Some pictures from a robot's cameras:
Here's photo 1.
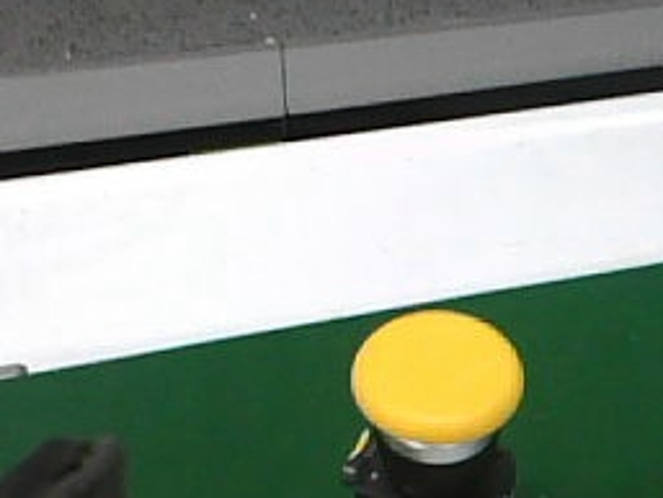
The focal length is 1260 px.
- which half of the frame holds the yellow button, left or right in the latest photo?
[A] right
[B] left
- [A]
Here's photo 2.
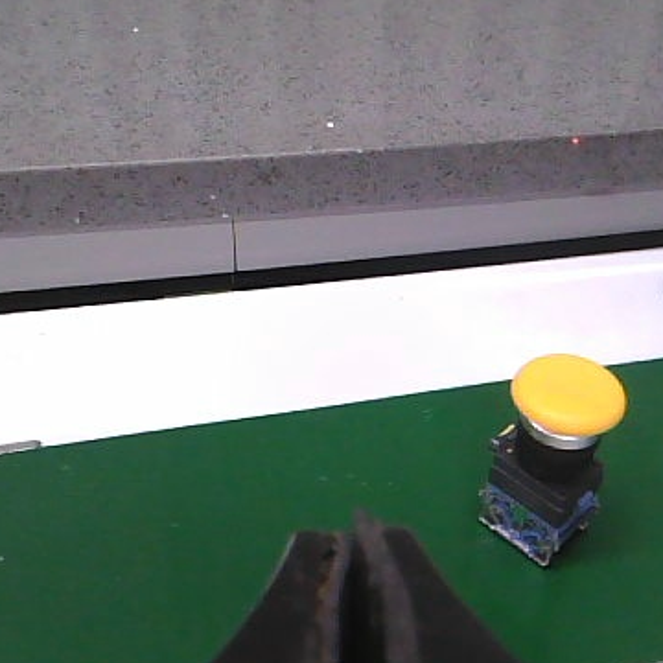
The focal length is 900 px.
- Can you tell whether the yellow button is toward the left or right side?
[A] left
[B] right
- [B]
